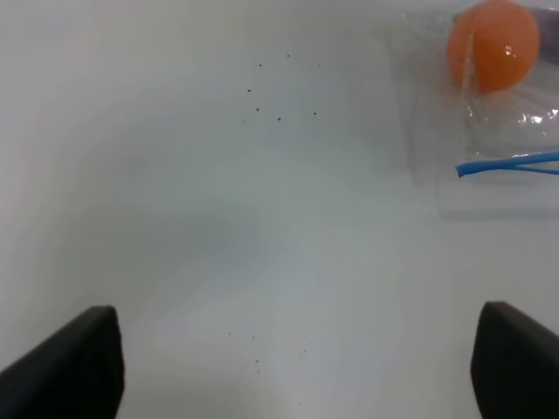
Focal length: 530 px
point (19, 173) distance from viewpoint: 466 mm.
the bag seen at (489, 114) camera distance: 497 mm.
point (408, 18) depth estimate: 566 mm.
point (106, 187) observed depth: 456 mm.
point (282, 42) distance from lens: 543 mm.
